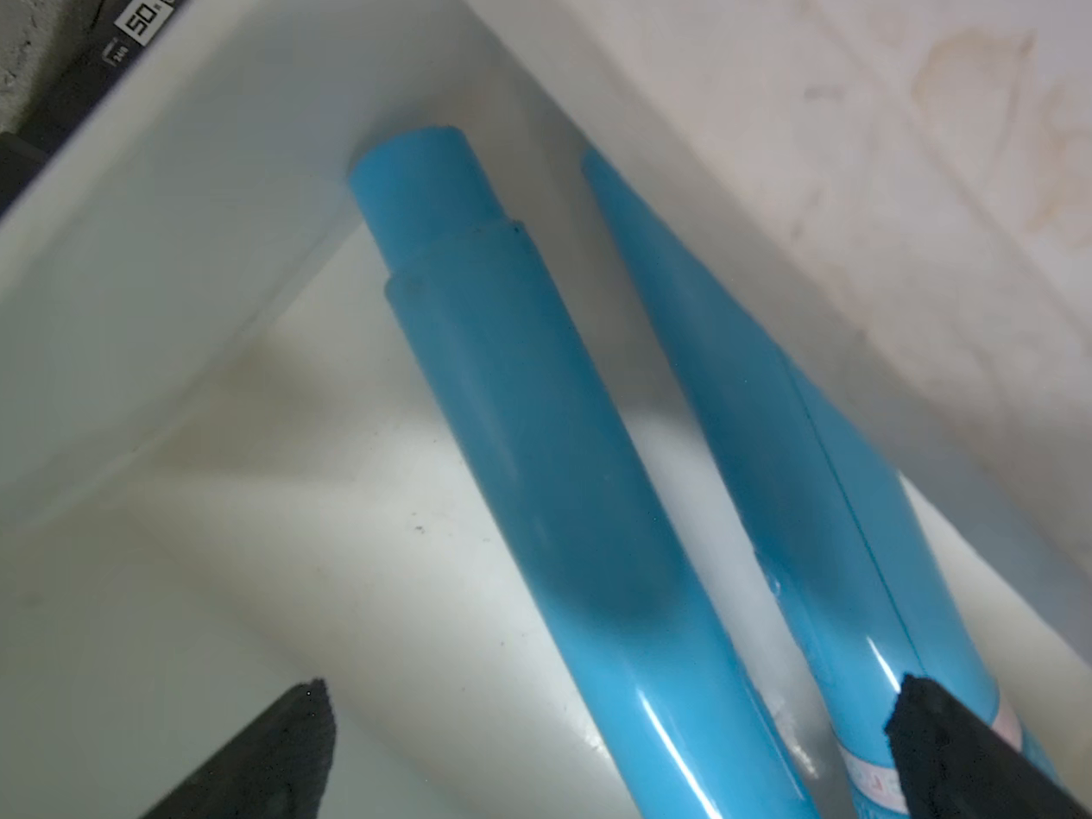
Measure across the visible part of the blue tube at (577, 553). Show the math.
Actual size ≈ 3.0 cm
Edge pixels: (525, 581), (664, 509)
Size in the image = √((664 − 525)² + (581 − 509)²) = 157 px
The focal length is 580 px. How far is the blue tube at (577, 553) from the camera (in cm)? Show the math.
Depth = focal length × actual size / size in the image = 580 × 3.0 / 157 = 11.1 cm
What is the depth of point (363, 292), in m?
0.126
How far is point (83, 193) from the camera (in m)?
0.068
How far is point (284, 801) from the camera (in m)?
0.083
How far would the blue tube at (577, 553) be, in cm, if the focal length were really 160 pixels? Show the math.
Depth = focal length × actual size / size in the image = 160 × 3.0 / 157 = 3.1 cm
